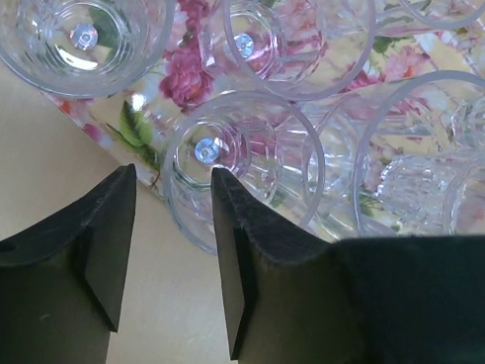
Along the tool axis, the flowered tray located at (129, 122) sits beyond the tool tip by 5.1cm.
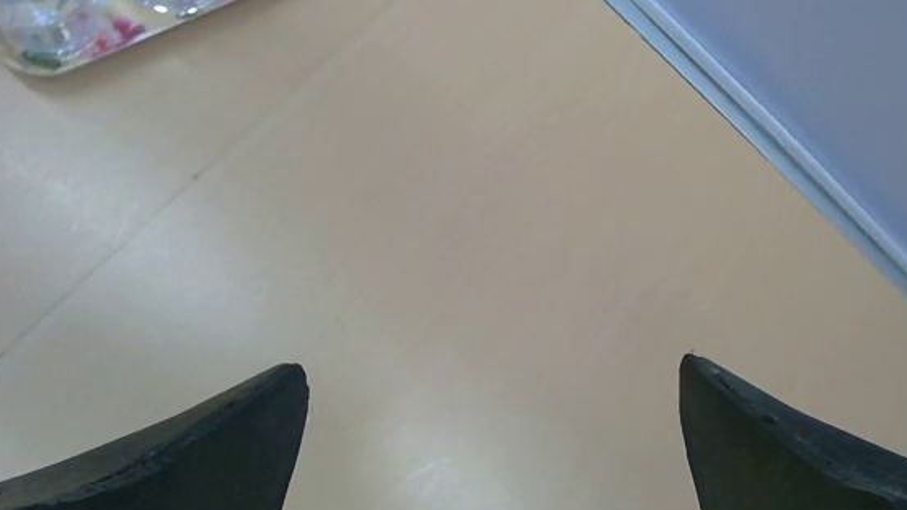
Along the tool axis, the flowered tray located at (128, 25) sits beyond the tool tip by 27.8cm.
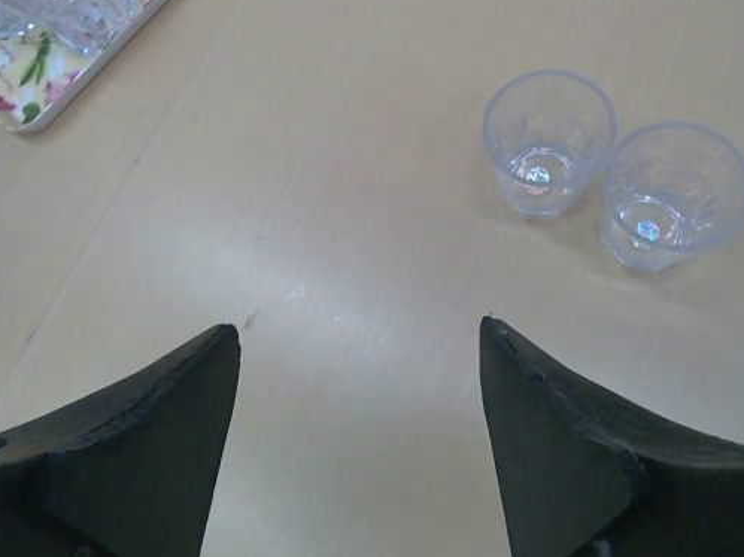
Along the tool axis, the flowered tray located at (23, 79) sits beyond the tool tip by 32.3cm.
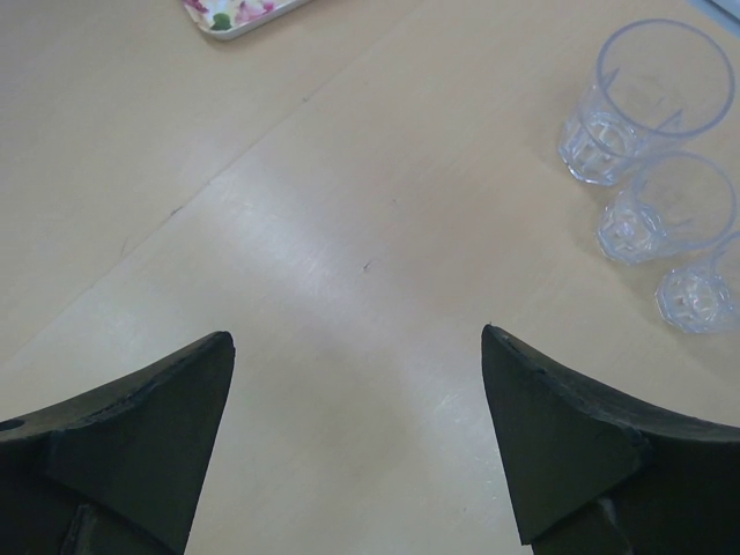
Along the tool axis, the flowered tray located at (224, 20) sits beyond the tool tip by 34.8cm.
